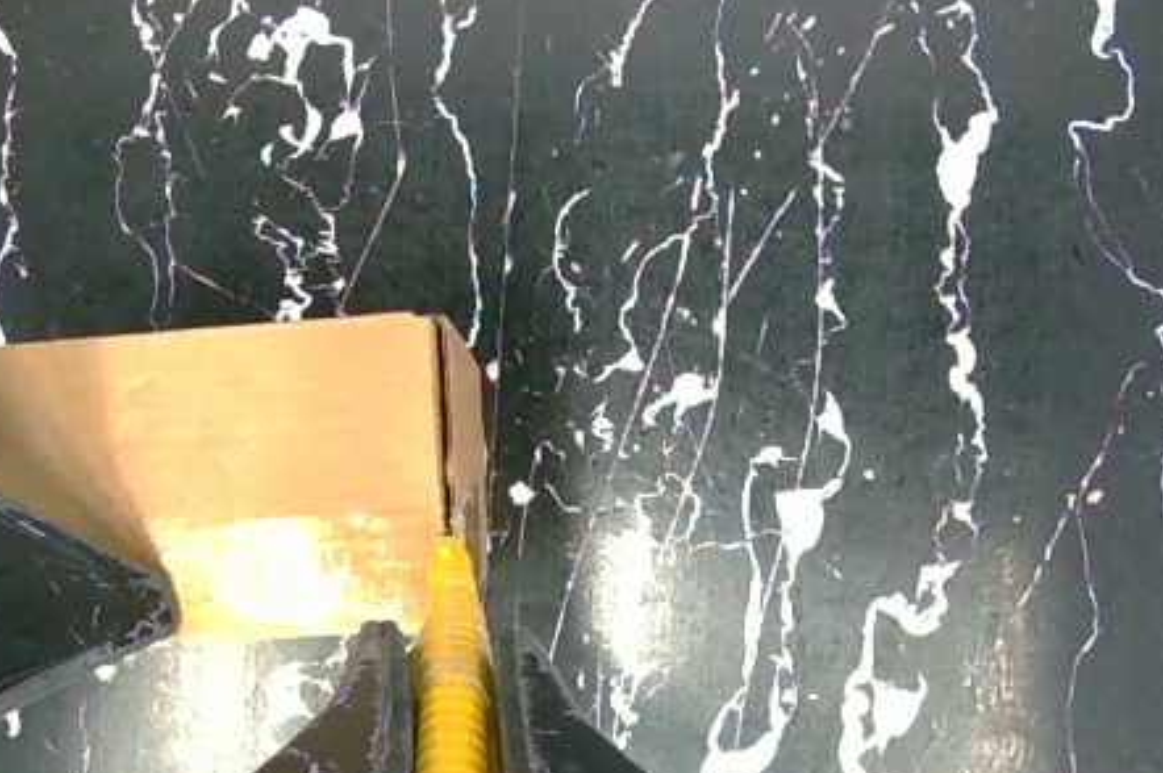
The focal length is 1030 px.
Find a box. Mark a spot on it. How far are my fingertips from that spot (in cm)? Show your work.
Where the fingertips would meet: pixel (463, 663), depth ≈ 14.9 cm
Box: pixel (282, 466), depth ≈ 20.0 cm
Forward = object depth - fingertip depth = 20.0 - 14.9 = 5.1 cm
Right of the fingertips ≈ -3.6 cm
Down from the fingertips ≈ -3.1 cm
Straight-line distance = √(forward² + right² + down²) = √(5.1² + (-3.6)² + (-3.1)²) = 7.0 cm
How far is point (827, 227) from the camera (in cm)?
29.1
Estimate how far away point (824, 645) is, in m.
0.297
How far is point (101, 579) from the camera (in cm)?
19.3
